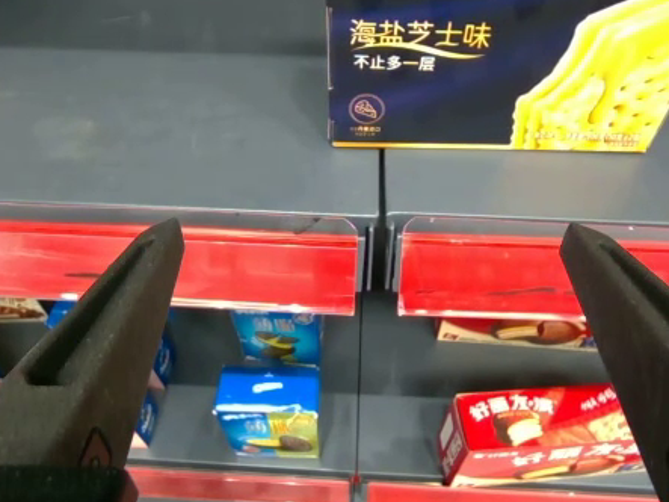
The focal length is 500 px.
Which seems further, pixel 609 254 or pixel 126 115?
pixel 126 115

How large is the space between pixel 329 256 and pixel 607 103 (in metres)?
0.152

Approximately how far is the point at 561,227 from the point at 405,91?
0.096m

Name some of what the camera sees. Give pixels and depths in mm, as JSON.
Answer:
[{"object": "red price rails", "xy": [237, 260], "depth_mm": 237}]

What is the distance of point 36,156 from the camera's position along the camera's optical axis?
0.851 ft

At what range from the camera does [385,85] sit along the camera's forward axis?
0.232 meters

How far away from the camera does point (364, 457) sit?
54.9 cm

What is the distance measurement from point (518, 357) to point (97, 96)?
21.36 inches

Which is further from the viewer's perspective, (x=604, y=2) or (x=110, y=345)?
(x=604, y=2)

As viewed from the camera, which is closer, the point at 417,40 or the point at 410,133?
the point at 417,40

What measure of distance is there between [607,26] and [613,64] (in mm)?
19

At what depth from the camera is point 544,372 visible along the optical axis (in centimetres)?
60.3

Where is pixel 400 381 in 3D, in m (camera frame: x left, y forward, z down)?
(-0.081, 0.602, 0.160)

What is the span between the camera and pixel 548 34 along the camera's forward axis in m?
0.210

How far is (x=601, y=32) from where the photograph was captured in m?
0.208

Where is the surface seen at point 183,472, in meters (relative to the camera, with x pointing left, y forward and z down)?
(0.165, 0.538, 0.242)

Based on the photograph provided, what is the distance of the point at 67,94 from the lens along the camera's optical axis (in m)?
0.292

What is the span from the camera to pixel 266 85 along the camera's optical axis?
296 millimetres
